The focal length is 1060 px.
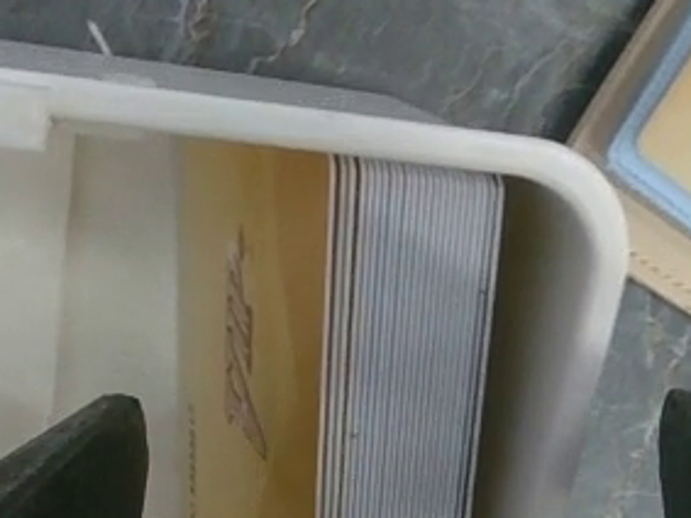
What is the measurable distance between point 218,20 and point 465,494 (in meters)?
0.085

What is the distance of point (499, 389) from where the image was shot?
5.41 inches

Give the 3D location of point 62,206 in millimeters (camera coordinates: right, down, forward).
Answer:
(-46, -9, 177)

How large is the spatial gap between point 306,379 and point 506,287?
1.11 inches

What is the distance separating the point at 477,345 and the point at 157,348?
75mm

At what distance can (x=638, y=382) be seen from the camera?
20.5cm

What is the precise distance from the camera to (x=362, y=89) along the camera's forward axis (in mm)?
179

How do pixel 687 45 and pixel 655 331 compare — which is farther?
pixel 655 331

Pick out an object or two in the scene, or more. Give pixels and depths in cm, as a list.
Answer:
- white tray [557,328]: 13.0 cm

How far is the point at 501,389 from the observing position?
5.39 inches

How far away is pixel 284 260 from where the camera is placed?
0.138 meters

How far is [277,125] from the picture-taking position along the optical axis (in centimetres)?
11.6

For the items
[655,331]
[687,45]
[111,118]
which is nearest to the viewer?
[111,118]

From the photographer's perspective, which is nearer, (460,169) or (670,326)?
(460,169)

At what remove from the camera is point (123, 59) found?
0.171m

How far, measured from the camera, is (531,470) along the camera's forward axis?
135mm

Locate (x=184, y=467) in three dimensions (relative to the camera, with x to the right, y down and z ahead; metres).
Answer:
(-0.028, 0.037, 0.190)

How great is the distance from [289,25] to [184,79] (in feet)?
0.083
